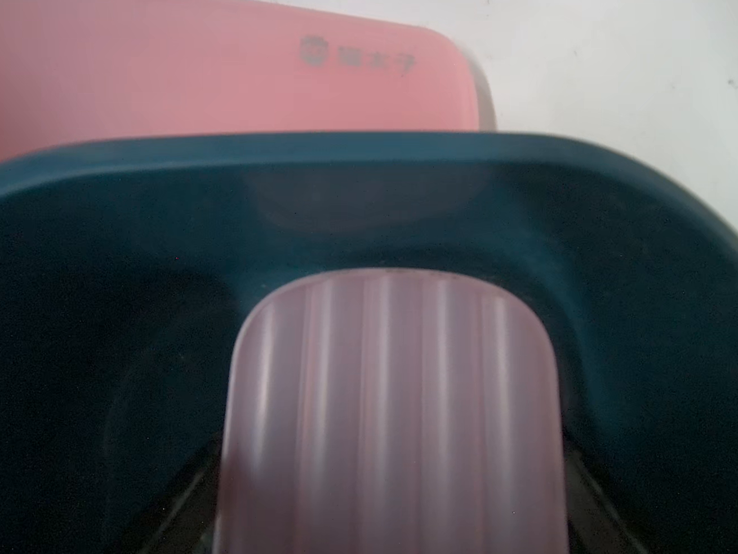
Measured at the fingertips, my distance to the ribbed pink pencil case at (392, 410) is 3 cm.
